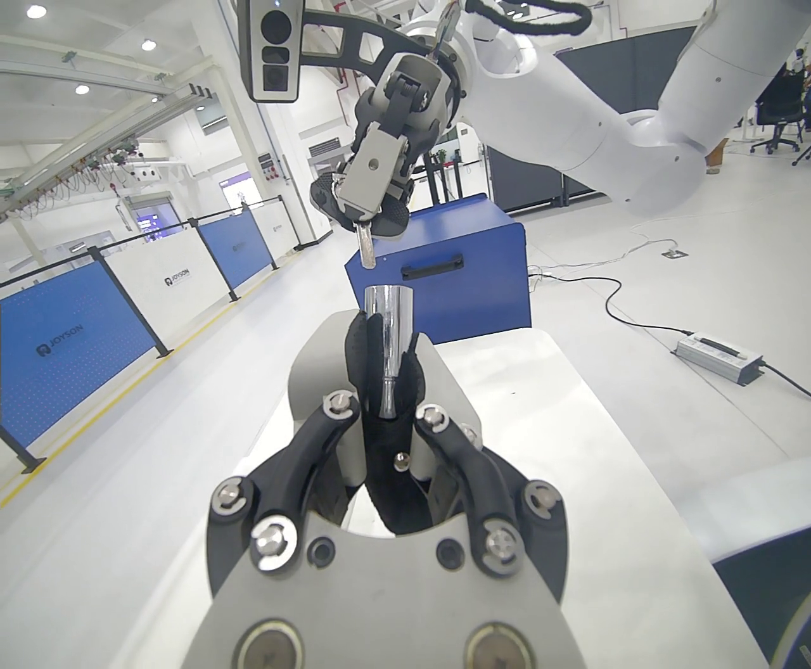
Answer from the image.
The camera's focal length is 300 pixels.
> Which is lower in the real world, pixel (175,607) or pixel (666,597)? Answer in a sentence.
It's pixel (666,597).
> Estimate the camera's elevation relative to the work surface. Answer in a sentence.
The camera is at 36.7 centimetres.
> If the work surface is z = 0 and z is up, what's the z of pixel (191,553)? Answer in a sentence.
It's 4.5 centimetres up.
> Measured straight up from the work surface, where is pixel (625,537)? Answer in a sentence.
Its height is 0.0 centimetres.
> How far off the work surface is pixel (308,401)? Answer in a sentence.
Its height is 31.8 centimetres.
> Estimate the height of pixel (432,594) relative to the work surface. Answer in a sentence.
It's 30.1 centimetres up.
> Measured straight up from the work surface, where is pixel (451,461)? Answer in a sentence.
Its height is 30.3 centimetres.
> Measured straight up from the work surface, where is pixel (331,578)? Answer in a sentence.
It's 30.7 centimetres up.
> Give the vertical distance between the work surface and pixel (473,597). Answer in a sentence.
It's 29.8 centimetres up.
